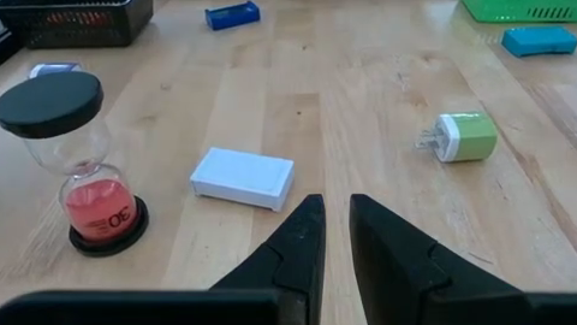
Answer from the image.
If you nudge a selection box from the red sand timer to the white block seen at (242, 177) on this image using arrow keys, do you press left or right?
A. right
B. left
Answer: A. right
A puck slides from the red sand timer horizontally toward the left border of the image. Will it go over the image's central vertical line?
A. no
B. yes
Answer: A. no
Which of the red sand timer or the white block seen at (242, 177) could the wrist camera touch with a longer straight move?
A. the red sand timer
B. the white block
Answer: B. the white block
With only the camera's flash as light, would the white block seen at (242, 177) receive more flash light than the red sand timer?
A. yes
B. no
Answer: B. no
